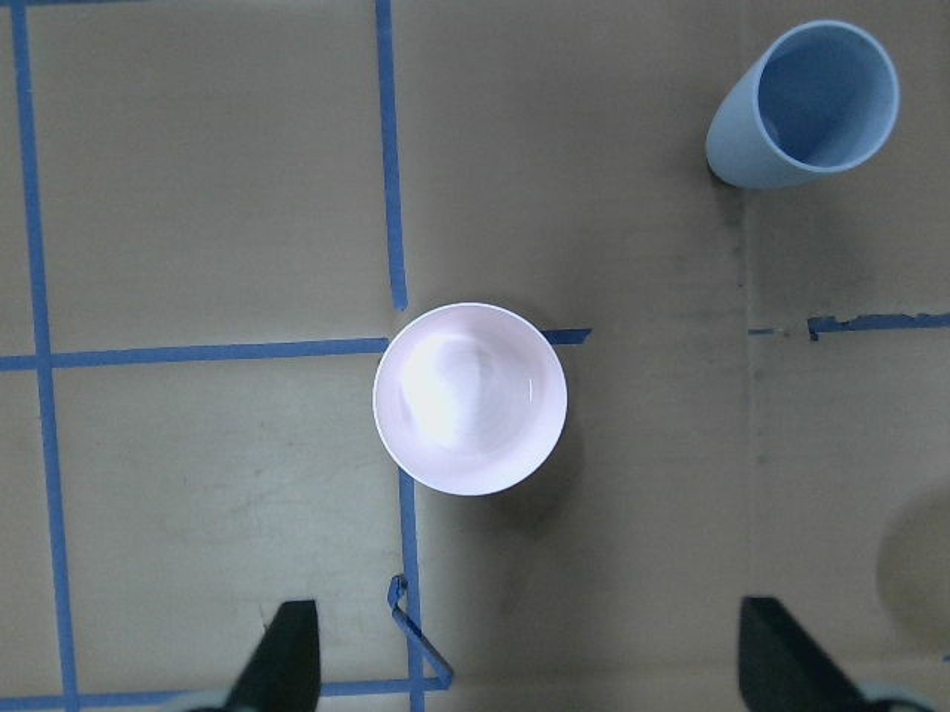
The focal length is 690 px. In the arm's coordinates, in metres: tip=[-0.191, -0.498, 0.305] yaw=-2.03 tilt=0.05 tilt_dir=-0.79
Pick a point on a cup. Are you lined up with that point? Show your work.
Cup: pixel (809, 111)
Where the gripper would land: (490, 418)
Gap right in the image ≈ 0.196 m
Gap up in the image ≈ 0.191 m
Image right, in the arm's axes = (cos(yaw), sin(yaw)) = (cos(-2.03), sin(-2.03)) = (-0.443, -0.896)
Image up, in the arm's axes = (-sin(yaw), cos(yaw)) = (0.896, -0.443)
Move = gap right × image right + gap up × image up = 0.196 × (-0.443, -0.896) + 0.191 × (0.896, -0.443) = (0.084, -0.260) m
Target = tip + move = (-0.191, -0.498) + (0.084, -0.260) = (-0.107, -0.758) m
Length of the move = √(0.084² + (-0.260)²) = 0.273 m
Lined up (within 0.02 m)? 0.273 ≥ 0.02, so no
